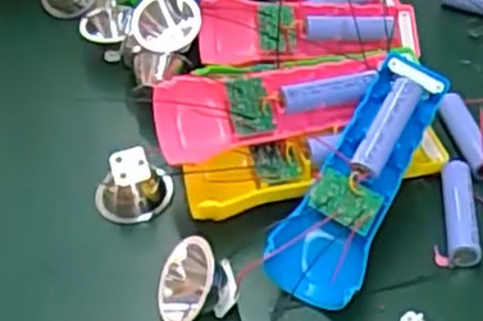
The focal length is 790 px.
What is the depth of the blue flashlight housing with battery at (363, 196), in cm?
44.5
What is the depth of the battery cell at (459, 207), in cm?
46.0
